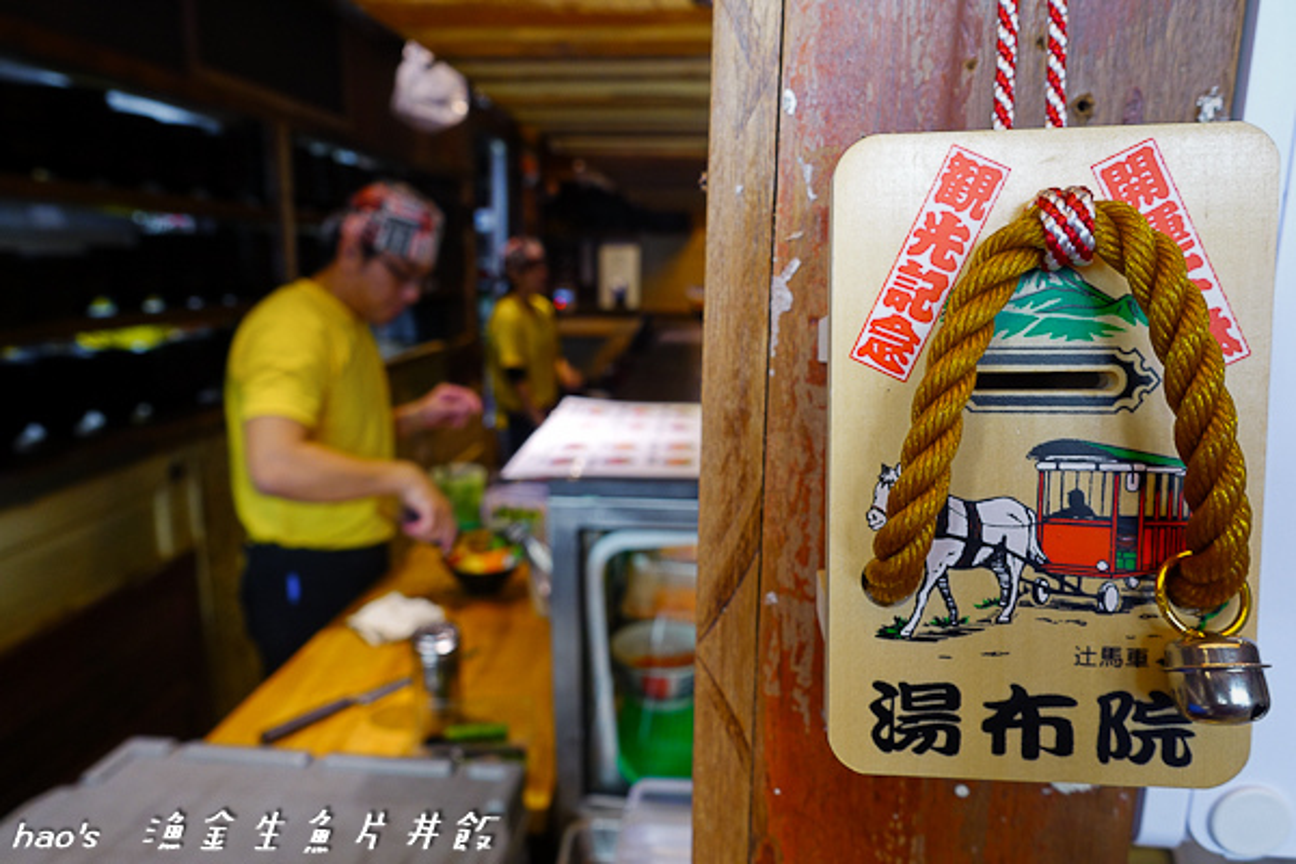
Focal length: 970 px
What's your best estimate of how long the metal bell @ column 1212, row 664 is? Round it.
About 4 cm.
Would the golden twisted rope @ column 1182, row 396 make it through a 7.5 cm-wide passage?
No.
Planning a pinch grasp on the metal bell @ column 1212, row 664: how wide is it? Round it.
About 2 cm.
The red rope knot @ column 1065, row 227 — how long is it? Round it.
About 2 cm.
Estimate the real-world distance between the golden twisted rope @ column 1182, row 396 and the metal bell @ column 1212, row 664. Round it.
About 6 cm.
